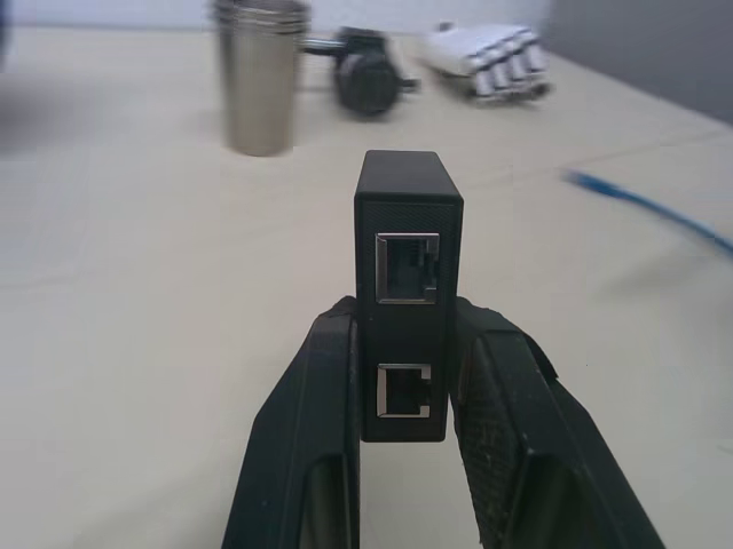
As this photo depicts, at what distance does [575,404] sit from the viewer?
0.212ft

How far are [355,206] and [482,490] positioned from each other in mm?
52

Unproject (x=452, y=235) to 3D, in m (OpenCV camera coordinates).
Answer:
(0.016, -0.008, 0.082)

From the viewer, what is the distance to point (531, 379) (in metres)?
0.067

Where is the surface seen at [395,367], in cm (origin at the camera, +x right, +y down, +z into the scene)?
(0.6, 1.8, 8.8)

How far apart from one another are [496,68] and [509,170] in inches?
6.26

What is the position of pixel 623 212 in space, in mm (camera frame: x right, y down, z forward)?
(199, -50, 346)

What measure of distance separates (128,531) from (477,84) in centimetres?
47.6

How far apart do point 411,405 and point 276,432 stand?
36 mm

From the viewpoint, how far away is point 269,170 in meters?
0.308

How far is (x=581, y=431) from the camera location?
61 millimetres

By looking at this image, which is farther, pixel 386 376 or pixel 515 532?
pixel 386 376

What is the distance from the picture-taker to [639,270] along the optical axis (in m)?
0.288

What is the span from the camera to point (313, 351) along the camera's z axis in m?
0.074

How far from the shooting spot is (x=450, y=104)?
1.532 ft

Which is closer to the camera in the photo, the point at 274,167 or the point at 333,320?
the point at 333,320

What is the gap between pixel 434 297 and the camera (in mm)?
84

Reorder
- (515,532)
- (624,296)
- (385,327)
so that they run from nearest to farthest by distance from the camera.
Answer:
(515,532) → (385,327) → (624,296)

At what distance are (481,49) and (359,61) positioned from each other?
15.4 centimetres

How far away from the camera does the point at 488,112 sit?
46.8 cm

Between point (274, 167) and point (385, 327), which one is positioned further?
point (274, 167)

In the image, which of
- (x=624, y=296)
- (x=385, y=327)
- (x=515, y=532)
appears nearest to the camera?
(x=515, y=532)
